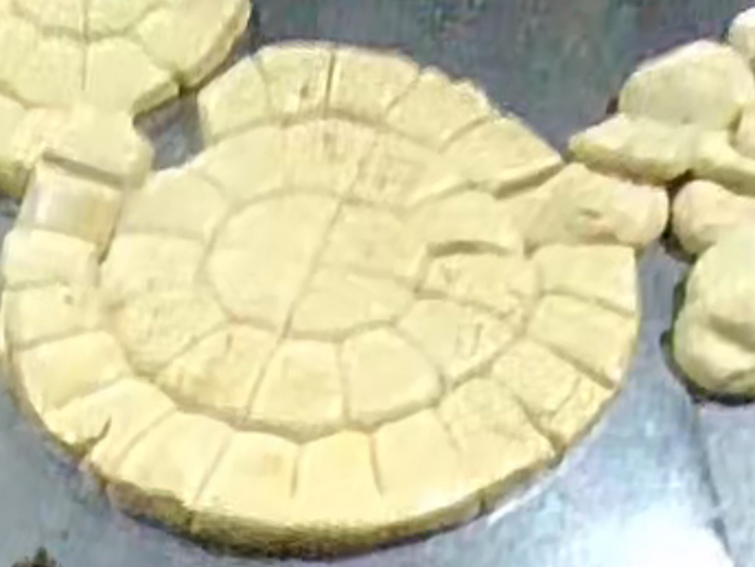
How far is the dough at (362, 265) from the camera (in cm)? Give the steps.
Edge pixels: (0, 309), (640, 309)
True span ≈ 35.8 cm
Span in the image = 640 - 0 = 640 px
Focal length ≈ 1390 px
Depth = focal length · true span / span in the image = 1390 · 35.8 / 640 = 77.8 cm
